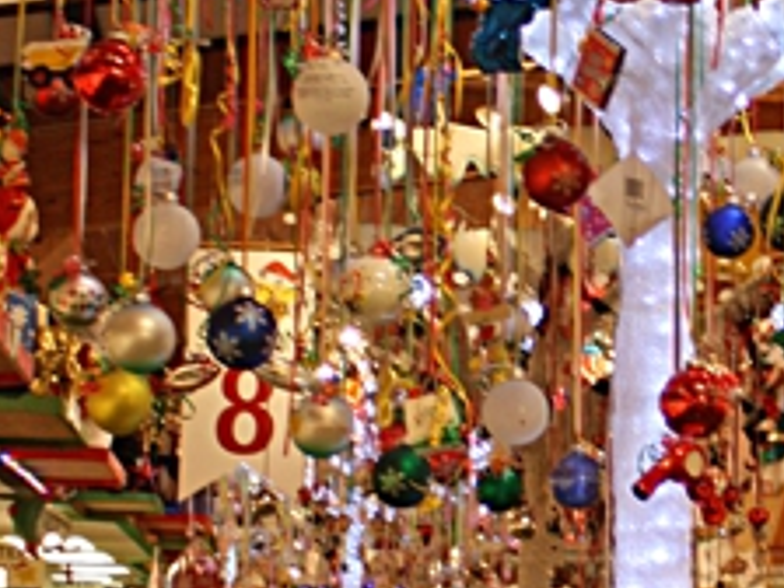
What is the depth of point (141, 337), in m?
3.670
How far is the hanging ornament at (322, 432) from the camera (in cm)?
421.9
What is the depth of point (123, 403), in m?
3.773
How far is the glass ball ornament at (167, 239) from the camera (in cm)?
382.8
